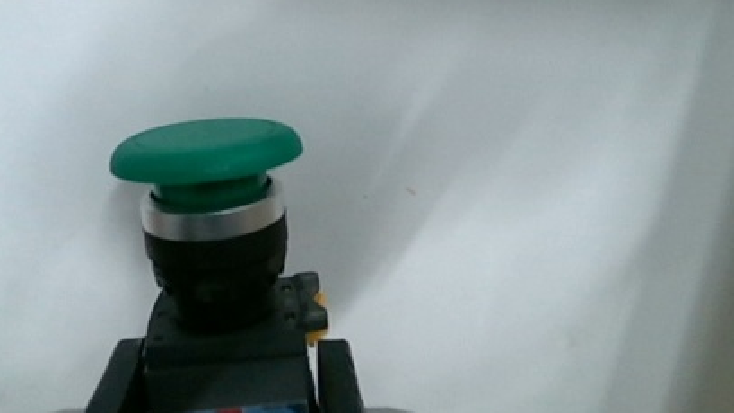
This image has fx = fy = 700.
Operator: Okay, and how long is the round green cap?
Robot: Around 3.8 centimetres.
